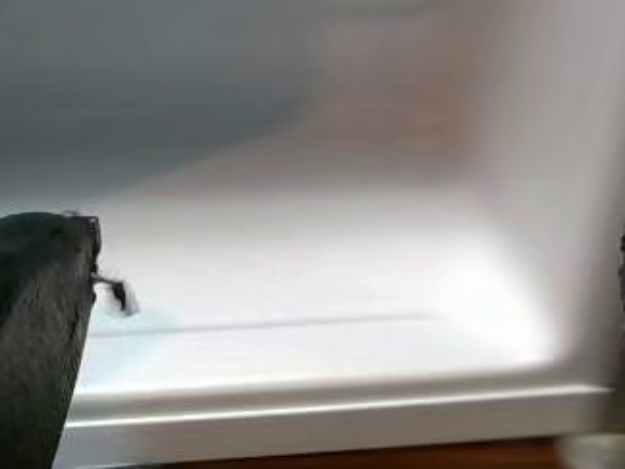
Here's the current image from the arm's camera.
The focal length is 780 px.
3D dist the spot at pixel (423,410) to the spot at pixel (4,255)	21.2 cm
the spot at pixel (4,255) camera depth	7.8 cm
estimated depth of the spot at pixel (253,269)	31.8 cm
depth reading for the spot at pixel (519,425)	27.7 cm
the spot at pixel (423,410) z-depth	27.0 cm
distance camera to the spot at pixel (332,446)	27.2 cm
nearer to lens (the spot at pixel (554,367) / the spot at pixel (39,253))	the spot at pixel (39,253)
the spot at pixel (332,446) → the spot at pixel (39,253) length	20.6 cm
